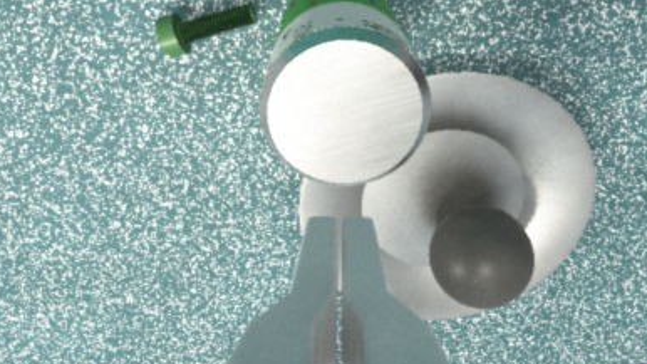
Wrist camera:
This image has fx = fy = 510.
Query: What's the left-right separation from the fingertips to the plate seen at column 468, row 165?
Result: 85 millimeters right.
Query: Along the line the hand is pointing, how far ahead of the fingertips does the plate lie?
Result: 201 millimeters.
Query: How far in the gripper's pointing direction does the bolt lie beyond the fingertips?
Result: 184 millimeters.
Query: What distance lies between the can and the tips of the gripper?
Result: 81 millimeters.
